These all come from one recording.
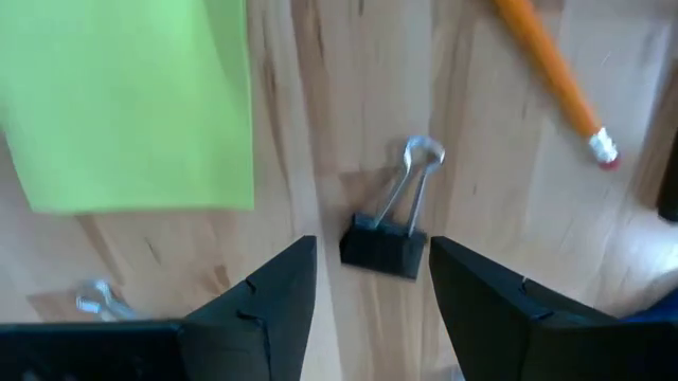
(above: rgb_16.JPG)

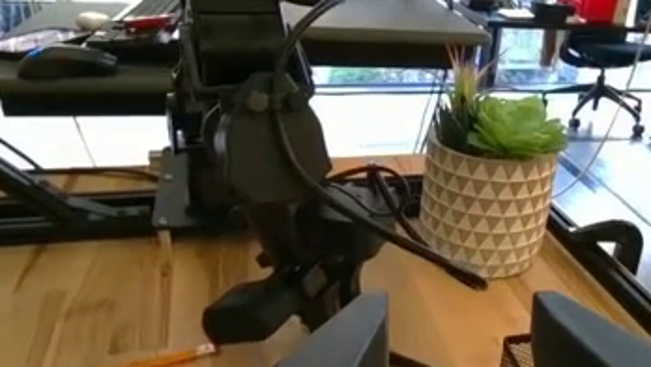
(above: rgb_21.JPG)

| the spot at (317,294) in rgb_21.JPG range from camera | 422 mm. |
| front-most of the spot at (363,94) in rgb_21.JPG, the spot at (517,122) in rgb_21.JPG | The spot at (517,122) in rgb_21.JPG. |
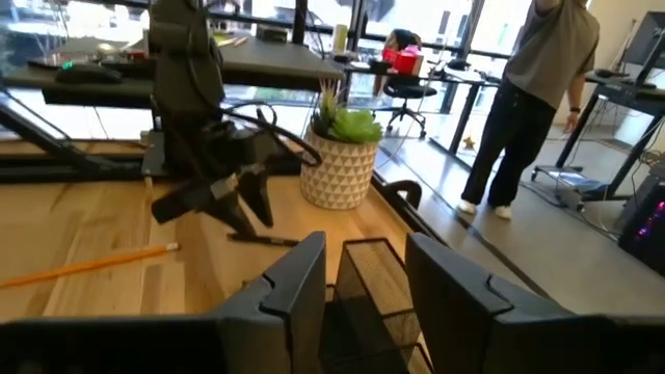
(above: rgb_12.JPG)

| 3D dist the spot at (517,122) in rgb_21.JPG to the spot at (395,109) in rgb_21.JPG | 2808 mm. |
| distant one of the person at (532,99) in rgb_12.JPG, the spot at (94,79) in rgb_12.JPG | The person at (532,99) in rgb_12.JPG. |
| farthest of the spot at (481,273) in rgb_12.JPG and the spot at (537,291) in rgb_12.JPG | The spot at (537,291) in rgb_12.JPG. |
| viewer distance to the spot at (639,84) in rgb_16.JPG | 121 mm. |
